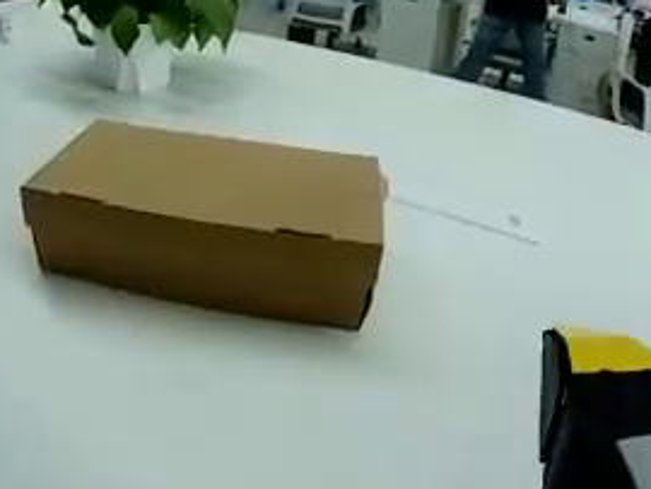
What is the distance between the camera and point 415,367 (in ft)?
1.313

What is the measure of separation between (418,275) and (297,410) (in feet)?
0.661

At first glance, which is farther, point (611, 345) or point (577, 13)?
point (577, 13)

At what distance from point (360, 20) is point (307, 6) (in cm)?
39.8

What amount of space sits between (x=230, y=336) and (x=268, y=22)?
436.1 centimetres

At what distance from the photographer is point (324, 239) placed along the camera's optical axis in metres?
0.373

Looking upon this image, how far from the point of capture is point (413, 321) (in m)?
0.445

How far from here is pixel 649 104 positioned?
2148mm

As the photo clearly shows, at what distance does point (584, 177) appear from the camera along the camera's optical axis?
732 millimetres

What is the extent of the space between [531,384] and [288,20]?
3.541 m

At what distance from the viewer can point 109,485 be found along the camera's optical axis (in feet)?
0.898

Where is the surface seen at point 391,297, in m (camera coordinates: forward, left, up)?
(0.470, -0.062, -0.051)

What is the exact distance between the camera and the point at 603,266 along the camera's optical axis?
1.763 feet

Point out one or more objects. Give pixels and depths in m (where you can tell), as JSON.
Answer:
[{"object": "broad white worktop", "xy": [268, 442], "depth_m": 0.327}, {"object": "white pot", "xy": [136, 66]}, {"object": "plain brown cardboard shoe box", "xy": [203, 222], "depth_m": 0.370}]

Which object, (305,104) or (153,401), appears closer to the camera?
(153,401)

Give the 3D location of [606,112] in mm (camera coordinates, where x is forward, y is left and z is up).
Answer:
(2605, -1681, 659)

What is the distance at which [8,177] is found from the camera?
0.536m

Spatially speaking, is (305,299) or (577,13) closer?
(305,299)
